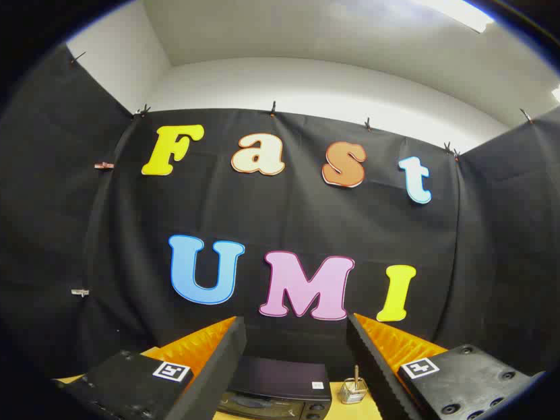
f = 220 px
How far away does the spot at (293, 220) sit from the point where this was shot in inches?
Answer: Approx. 31.3 inches
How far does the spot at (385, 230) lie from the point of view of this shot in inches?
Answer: Approx. 31.0 inches
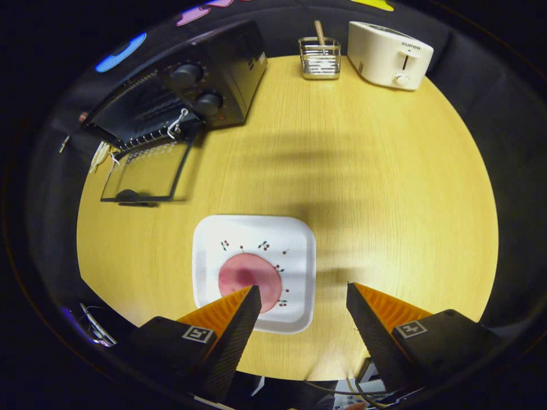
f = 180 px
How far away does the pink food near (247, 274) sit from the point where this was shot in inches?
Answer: Approx. 8.8 inches
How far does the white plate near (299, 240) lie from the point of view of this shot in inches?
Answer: Approx. 8.7 inches
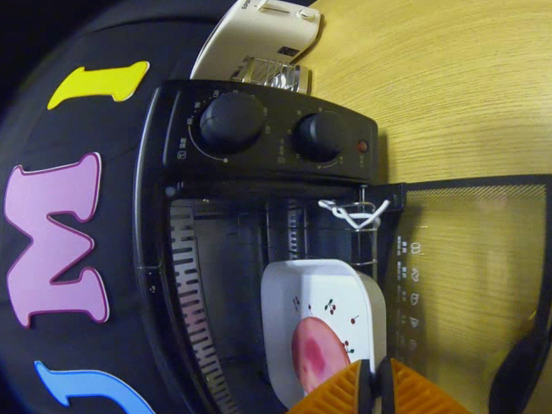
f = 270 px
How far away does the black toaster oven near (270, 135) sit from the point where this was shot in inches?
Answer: Approx. 6.6 inches
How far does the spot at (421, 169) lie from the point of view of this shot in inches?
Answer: Approx. 6.9 inches
